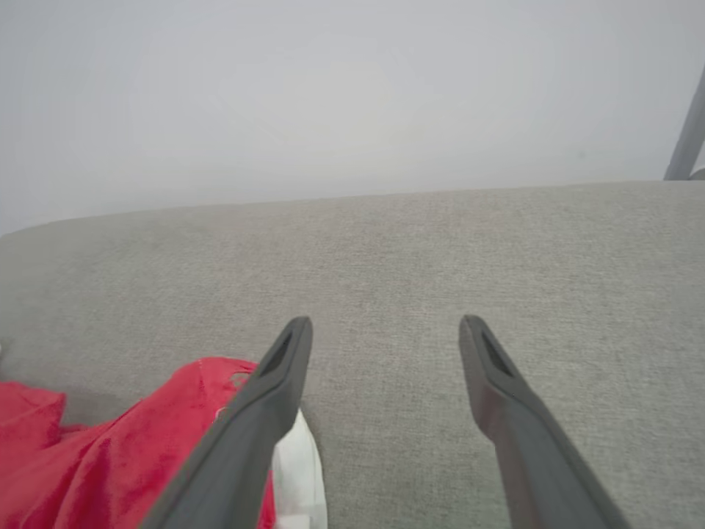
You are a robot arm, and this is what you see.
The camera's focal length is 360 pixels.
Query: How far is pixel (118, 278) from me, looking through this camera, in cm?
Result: About 36.8 cm.
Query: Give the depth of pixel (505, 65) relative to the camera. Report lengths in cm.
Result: It's 41.0 cm away.
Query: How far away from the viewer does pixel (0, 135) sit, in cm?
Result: Around 62.4 cm.
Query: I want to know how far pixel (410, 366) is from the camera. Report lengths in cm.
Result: Its depth is about 22.0 cm.
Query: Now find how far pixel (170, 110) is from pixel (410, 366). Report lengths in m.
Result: 0.515 m
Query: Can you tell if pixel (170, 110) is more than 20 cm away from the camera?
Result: Yes
